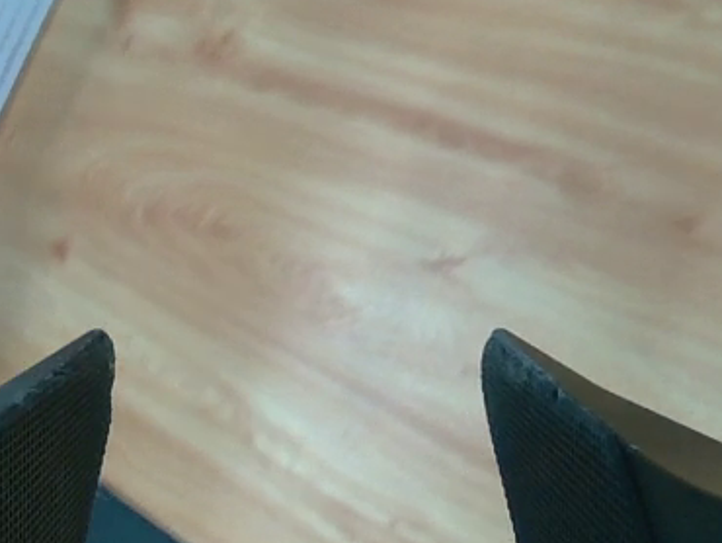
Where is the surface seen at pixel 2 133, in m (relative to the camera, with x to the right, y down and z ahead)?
(-0.255, -0.098, 0.516)

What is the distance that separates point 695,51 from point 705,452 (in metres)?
0.299

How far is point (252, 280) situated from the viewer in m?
0.426

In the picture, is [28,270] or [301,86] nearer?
[301,86]

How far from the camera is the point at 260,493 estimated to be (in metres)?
0.413

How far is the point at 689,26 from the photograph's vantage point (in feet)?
1.132

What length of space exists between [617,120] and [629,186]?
3.2 centimetres

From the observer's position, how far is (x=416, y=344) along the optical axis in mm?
385

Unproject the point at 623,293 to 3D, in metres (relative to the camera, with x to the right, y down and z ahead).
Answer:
(0.117, 0.010, 0.348)

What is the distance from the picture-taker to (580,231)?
1.172 ft

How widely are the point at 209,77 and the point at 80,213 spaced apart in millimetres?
126

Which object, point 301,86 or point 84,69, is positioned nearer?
point 301,86

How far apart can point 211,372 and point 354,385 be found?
0.294ft

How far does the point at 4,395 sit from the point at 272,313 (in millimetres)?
314

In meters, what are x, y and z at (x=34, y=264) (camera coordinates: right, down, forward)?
(-0.221, -0.005, 0.494)

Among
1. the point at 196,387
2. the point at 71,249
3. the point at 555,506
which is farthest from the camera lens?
the point at 71,249

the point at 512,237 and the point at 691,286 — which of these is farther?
the point at 512,237

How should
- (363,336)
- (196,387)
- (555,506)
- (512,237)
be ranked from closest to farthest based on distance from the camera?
(555,506)
(512,237)
(363,336)
(196,387)

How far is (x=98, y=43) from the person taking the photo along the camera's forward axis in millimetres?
487

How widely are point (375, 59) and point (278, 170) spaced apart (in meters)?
0.081

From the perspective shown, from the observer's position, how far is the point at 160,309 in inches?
17.71

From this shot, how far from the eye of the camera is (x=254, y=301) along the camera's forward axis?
1.392 feet

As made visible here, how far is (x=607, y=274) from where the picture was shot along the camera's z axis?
351mm
